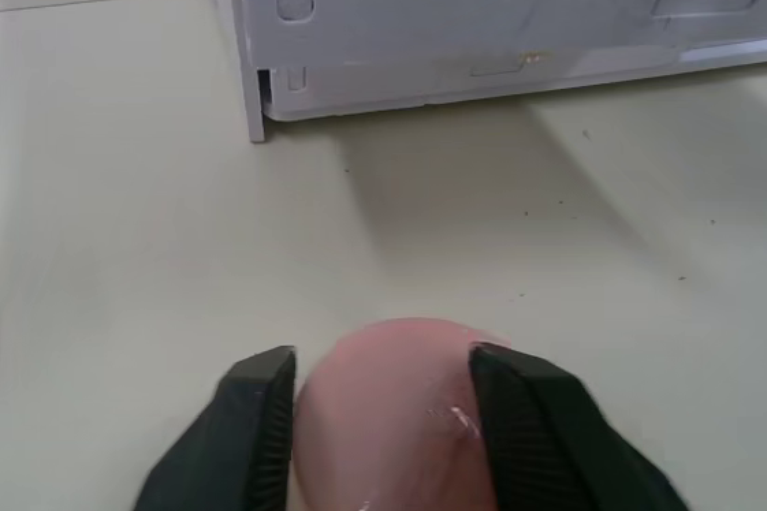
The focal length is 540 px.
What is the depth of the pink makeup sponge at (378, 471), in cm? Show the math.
Physical span ≈ 3.0 cm
Edge pixels: (297, 480), (485, 460)
Span in pixels = √((485 - 297)² + (480 - 460)²) = 189 px
Depth = focal length × physical span / span in pixels = 540 × 3.0 / 189 = 8.6 cm
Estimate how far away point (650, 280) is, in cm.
14.1
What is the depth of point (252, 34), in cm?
10.8
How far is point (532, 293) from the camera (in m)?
0.138
